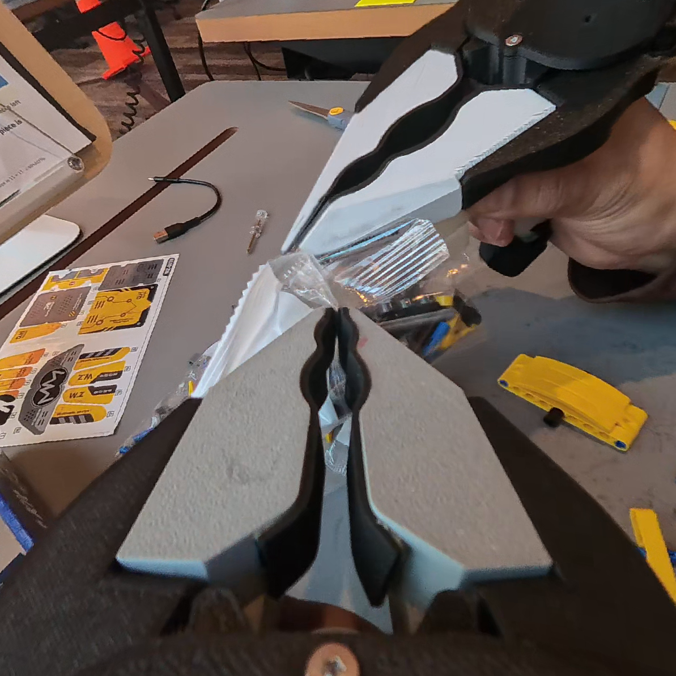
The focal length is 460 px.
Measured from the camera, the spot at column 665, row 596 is 2.3 inches away.
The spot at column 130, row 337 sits 13.7 inches from the camera.
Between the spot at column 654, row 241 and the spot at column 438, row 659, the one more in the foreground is the spot at column 438, row 659.
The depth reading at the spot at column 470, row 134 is 6.2 inches.
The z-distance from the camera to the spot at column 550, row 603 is 2.3 inches.
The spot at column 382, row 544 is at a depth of 2.7 inches.
